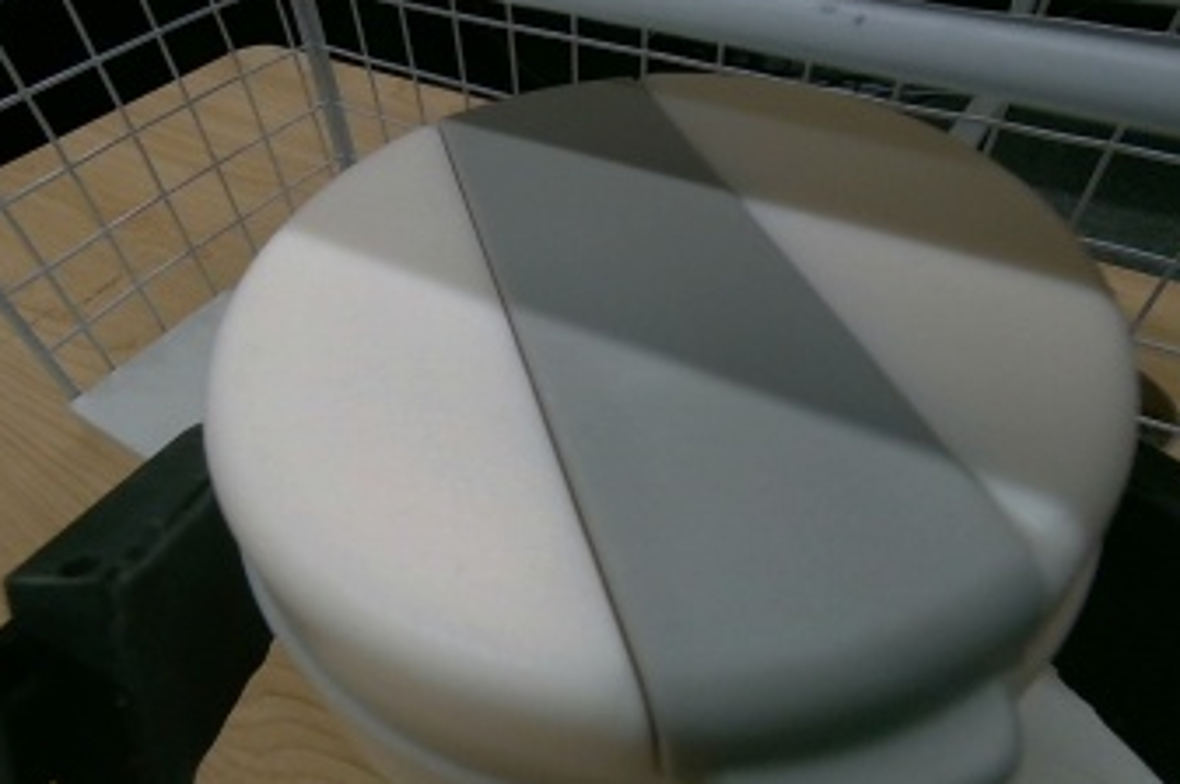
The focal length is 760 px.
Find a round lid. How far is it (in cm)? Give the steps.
Pixel: (674, 400)
Endpoints: (208, 434), (1132, 434)
Apparent size = 1132 - 208 = 924 px
Physical size ≈ 7.3 cm
Distance = focal length × physical size / apparent size = 760 × 7.3 / 924 = 6.0 cm
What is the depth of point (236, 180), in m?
0.408
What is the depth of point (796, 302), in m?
0.066
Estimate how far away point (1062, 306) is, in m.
0.064
